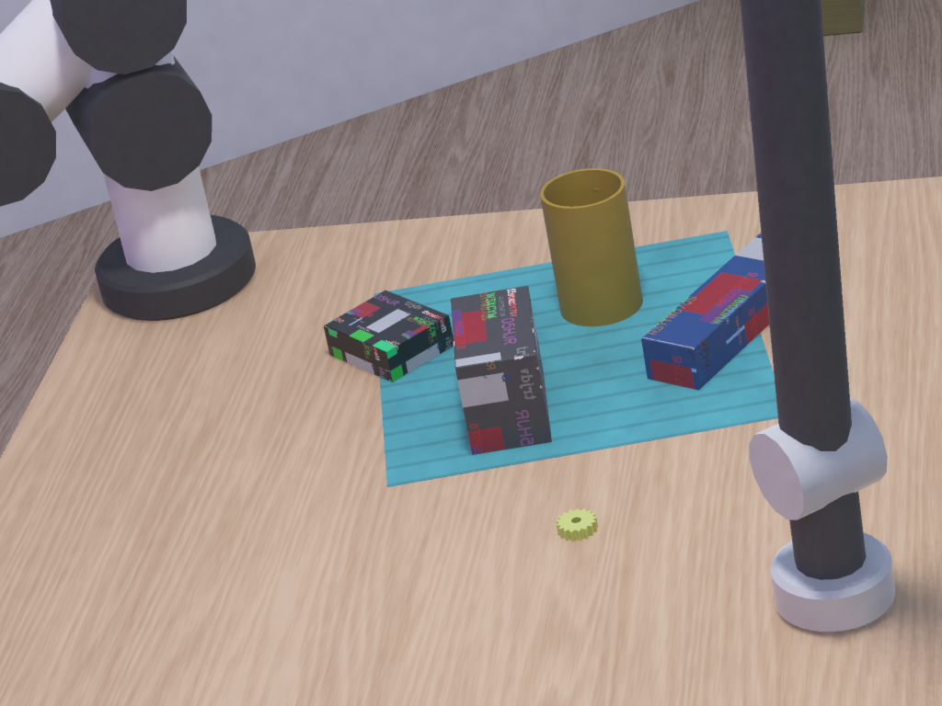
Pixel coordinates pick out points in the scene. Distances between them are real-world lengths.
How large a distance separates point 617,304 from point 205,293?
0.385m

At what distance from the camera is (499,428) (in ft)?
6.983

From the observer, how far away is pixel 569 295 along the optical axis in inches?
89.76

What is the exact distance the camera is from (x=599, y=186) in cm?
229.1

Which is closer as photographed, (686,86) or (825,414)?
(825,414)

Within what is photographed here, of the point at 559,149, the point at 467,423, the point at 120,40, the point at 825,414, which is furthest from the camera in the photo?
the point at 559,149

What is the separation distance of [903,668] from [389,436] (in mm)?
533

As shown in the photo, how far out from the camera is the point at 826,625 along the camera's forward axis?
1.856m

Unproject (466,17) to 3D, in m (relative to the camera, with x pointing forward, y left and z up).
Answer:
(4.817, 0.007, 0.596)

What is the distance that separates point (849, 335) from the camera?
2204 mm

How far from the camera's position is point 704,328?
217.3cm

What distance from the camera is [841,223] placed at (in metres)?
2.370

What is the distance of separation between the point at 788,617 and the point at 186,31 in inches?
114.81

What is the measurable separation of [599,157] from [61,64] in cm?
225.5

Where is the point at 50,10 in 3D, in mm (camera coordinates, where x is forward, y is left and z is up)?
(2314, 358, 292)

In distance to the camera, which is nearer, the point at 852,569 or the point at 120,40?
the point at 852,569

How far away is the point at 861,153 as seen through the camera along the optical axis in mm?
4356
